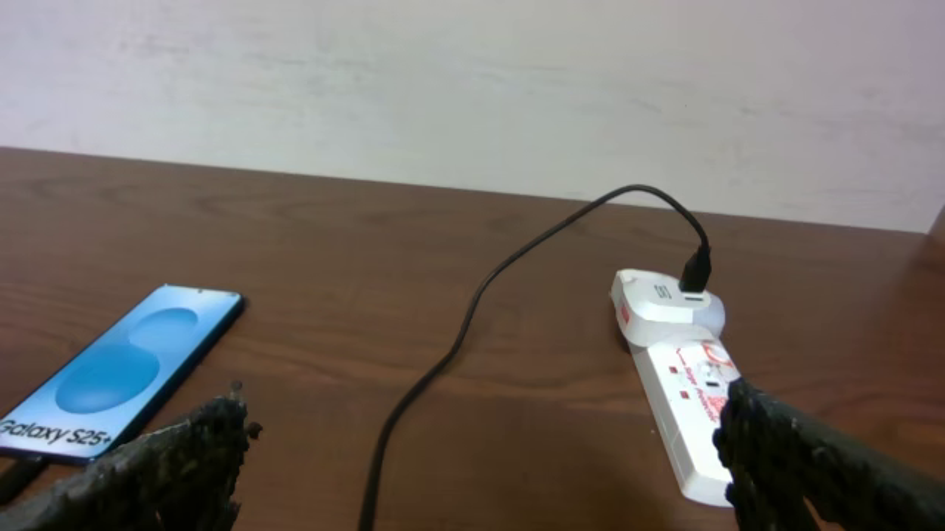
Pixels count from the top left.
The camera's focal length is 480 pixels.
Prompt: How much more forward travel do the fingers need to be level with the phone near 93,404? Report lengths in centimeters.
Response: 15

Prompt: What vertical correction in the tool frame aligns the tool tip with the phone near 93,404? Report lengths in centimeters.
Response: down: 12

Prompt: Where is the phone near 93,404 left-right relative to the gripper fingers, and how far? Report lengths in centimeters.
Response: left: 22

